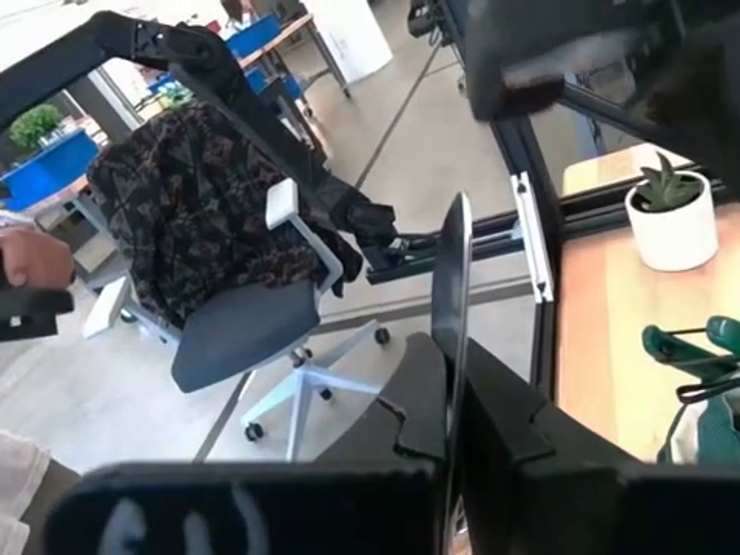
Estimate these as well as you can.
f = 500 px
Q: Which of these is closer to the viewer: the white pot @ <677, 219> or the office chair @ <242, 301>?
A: the white pot
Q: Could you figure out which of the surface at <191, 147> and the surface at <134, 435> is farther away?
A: the surface at <134, 435>
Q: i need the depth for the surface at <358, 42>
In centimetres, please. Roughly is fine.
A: 530 cm
